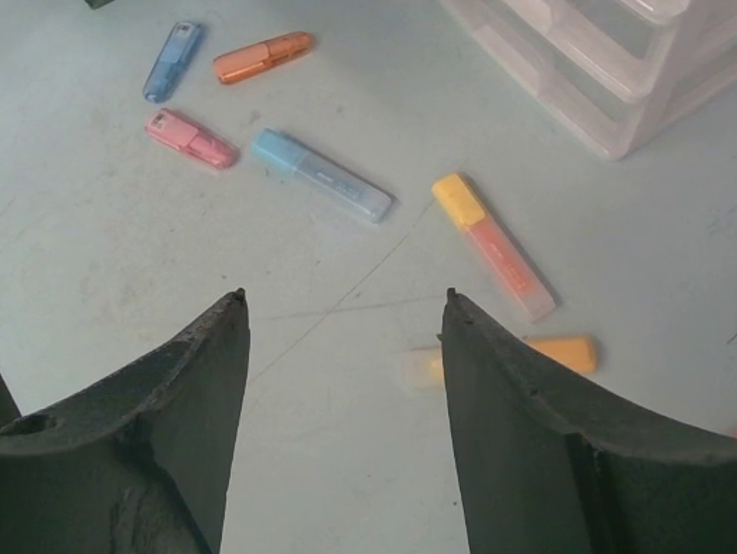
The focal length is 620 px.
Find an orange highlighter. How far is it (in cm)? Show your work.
Location: (460, 204)
Endpoints: (442, 178), (544, 314)
Span in pixels = √((544 - 442)² + (314 - 178)²) = 170 px
Real span ≈ 11.4 cm
Distance from the camera = focal length · real span / span in pixels = 620 · 11.4 / 170 = 41.6 cm
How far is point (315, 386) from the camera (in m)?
0.396
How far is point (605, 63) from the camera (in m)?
0.376
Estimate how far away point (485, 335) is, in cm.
11.4
